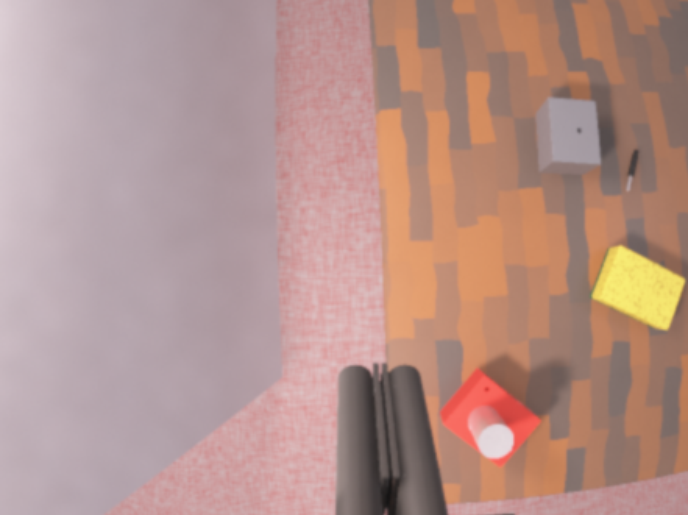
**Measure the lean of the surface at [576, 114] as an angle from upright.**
About 90 degrees

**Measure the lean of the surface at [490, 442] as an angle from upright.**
About 90 degrees

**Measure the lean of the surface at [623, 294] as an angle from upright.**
About 90 degrees

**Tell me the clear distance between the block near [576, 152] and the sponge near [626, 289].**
About 3 inches

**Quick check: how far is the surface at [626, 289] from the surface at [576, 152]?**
About 6 inches

